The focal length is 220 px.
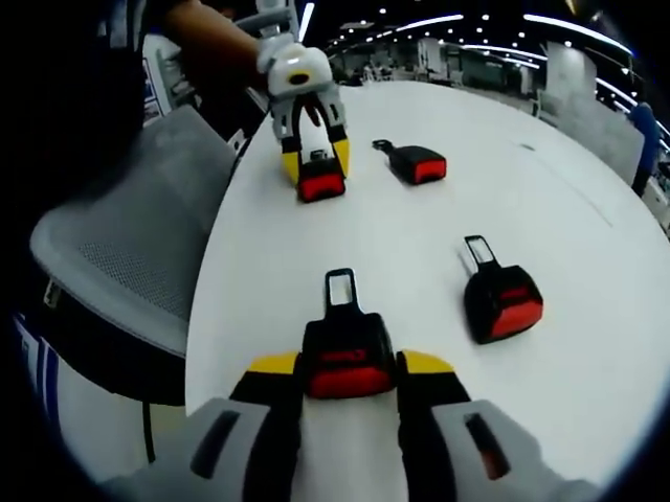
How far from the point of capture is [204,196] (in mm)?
291

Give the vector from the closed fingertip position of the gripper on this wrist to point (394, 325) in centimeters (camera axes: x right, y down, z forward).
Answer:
(2.9, -1.7, 1.1)

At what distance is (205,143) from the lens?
32.3 centimetres

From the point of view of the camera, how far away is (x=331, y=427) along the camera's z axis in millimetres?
98

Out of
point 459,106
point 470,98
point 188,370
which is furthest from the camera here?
point 470,98

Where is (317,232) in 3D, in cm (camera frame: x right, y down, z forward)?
(-2.4, -2.2, 20.7)

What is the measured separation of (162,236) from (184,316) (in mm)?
97

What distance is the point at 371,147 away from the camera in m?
0.329

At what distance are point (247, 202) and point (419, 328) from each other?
0.256m

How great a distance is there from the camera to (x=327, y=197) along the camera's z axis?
0.241 m

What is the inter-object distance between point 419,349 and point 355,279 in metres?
0.069

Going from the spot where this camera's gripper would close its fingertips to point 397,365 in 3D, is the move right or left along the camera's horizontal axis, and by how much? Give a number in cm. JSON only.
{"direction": "right", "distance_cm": 2.5}

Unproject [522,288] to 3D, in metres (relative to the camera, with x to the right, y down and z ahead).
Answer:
(0.112, 0.020, 0.103)

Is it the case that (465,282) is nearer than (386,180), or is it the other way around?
(465,282)

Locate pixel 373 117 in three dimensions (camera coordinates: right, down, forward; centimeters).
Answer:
(7.7, -35.1, 47.6)

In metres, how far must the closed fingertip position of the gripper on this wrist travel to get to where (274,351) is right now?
0.051

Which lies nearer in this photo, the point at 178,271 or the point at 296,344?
the point at 296,344

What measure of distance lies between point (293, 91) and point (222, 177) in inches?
8.78

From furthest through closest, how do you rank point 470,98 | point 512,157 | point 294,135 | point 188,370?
point 470,98 → point 512,157 → point 294,135 → point 188,370

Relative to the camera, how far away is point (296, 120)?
0.251 meters

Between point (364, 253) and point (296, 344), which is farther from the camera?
point (364, 253)

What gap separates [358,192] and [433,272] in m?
0.129

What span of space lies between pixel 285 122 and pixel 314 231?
0.532 ft

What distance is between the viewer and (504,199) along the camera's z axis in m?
0.204

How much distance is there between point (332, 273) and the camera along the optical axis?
0.165 m

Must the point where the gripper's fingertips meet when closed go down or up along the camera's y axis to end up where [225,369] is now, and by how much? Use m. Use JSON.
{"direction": "down", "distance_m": 0.020}

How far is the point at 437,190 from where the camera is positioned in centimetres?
22.7
